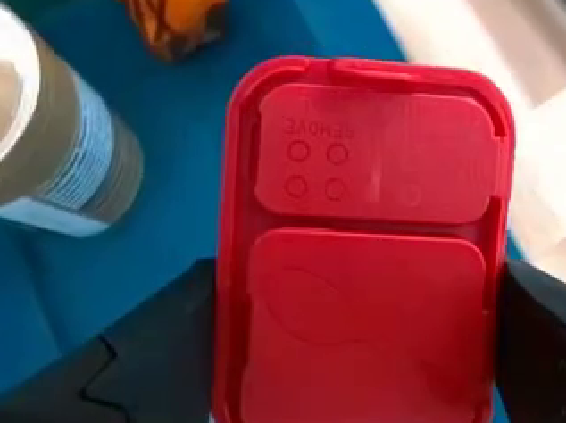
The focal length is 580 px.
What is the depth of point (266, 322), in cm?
9.3
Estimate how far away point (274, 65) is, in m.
0.095
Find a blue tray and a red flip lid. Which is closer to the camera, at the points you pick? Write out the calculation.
Blue tray: at (22, 290), depth ≈ 25.4 cm
Red flip lid: at (368, 150), depth ≈ 9.4 cm
Depths: 9.4 < 25.4
Closer to the camera: red flip lid
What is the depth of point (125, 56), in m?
0.280
